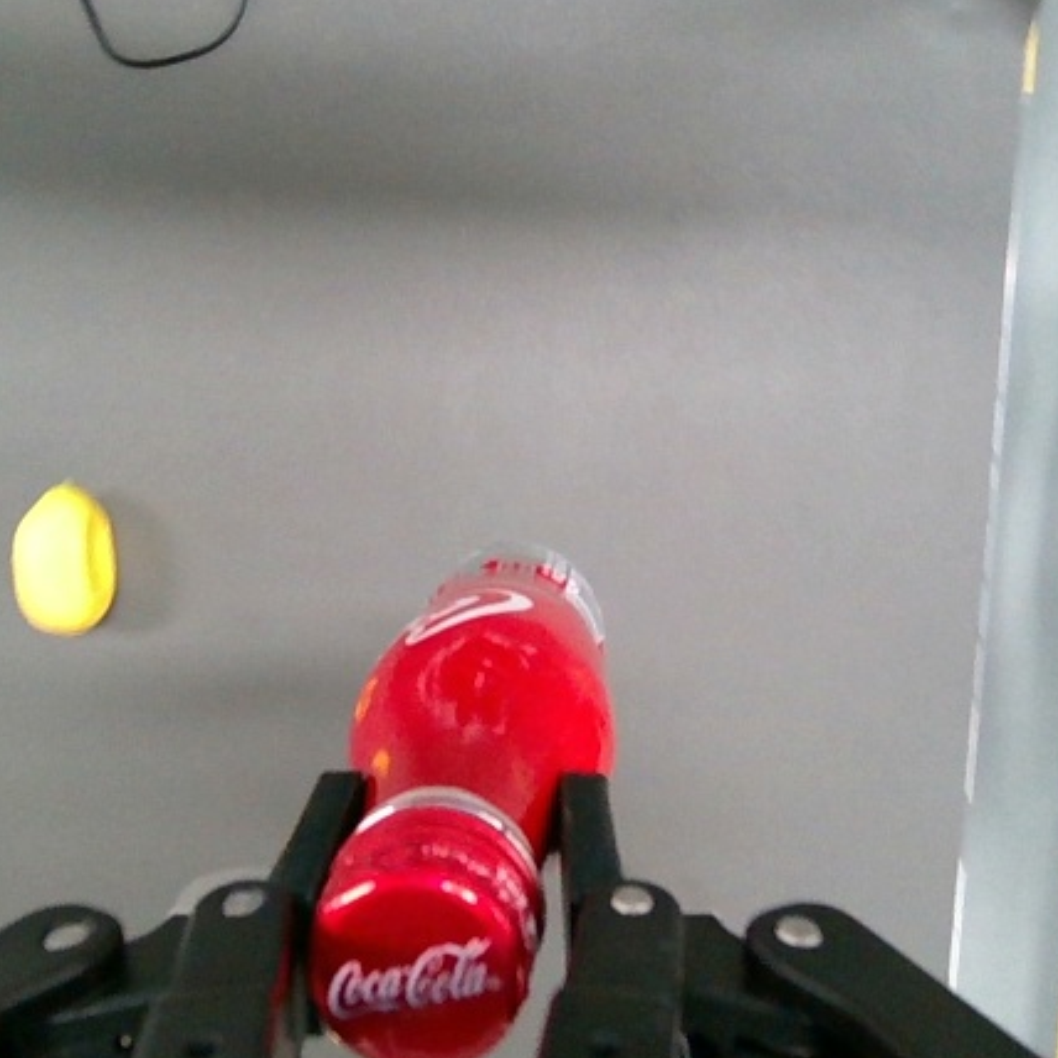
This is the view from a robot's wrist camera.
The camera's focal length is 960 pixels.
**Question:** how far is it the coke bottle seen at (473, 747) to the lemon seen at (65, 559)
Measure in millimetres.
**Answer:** 475

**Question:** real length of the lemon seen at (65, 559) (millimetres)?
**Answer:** 91

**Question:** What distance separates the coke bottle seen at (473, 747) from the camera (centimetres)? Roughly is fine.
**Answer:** 15

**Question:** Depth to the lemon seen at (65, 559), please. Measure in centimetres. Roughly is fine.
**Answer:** 55

